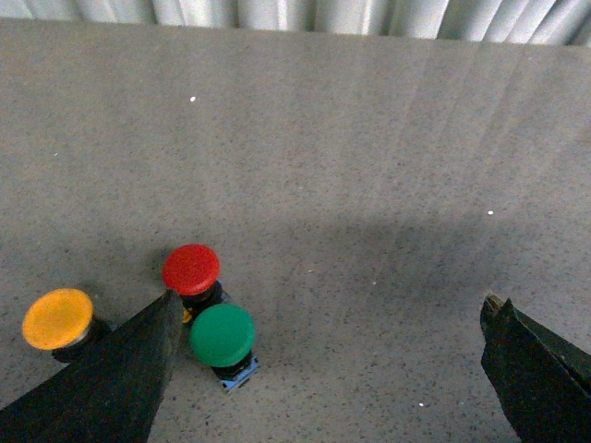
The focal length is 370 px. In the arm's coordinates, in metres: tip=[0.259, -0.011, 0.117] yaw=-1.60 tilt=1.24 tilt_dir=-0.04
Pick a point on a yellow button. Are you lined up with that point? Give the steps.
Yellow button: at (57, 319)
Spot straight below the gripper: (288, 442)
Offset right in the picture: about -0.138 m
Offset up in the picture: about 0.046 m
Picture right, in the arm's axes = (cos(yaw), sin(yaw)) = (cos(-1.60), sin(-1.60)) = (-0.029, -1.000)
Picture up, in the arm's axes = (-sin(yaw), cos(yaw)) = (1.000, -0.029)
Move = offset right * picture right + offset up * picture up = -0.138 * (-0.029, -1.000) + 0.046 * (1.000, -0.029) = (0.050, 0.137) m
Target = tip + move = (0.259, -0.011) + (0.050, 0.137) = (0.309, 0.126) m
Distance to move = sqrt(0.050^2 + 0.137^2) = 0.146 m
Lined up (within 0.02 m)? 0.146 >= 0.02, so no
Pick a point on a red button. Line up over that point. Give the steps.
Red button: at (192, 269)
Spot straight below the gripper: (288, 442)
Offset right in the picture: about -0.069 m
Offset up in the picture: about 0.086 m
Picture right, in the arm's axes = (cos(yaw), sin(yaw)) = (cos(-1.60), sin(-1.60)) = (-0.029, -1.000)
Picture up, in the arm's axes = (-sin(yaw), cos(yaw)) = (1.000, -0.029)
Move = offset right * picture right + offset up * picture up = -0.069 * (-0.029, -1.000) + 0.086 * (1.000, -0.029) = (0.088, 0.067) m
Target = tip + move = (0.259, -0.011) + (0.088, 0.067) = (0.347, 0.056) m
Distance to move = sqrt(0.088^2 + 0.067^2) = 0.111 m
Lined up to begin with (within 0.02 m)? 0.111 >= 0.02, so no
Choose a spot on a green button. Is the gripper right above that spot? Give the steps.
Green button: at (221, 335)
Spot straight below the gripper: (288, 442)
Offset right in the picture: about -0.044 m
Offset up in the picture: about 0.042 m
Picture right, in the arm's axes = (cos(yaw), sin(yaw)) = (cos(-1.60), sin(-1.60)) = (-0.029, -1.000)
Picture up, in the arm's axes = (-sin(yaw), cos(yaw)) = (1.000, -0.029)
Move = offset right * picture right + offset up * picture up = -0.044 * (-0.029, -1.000) + 0.042 * (1.000, -0.029) = (0.043, 0.043) m
Target = tip + move = (0.259, -0.011) + (0.043, 0.043) = (0.302, 0.032) m
Distance to move = sqrt(0.043^2 + 0.043^2) = 0.061 m
Lined up (within 0.02 m)? 0.061 >= 0.02, so no
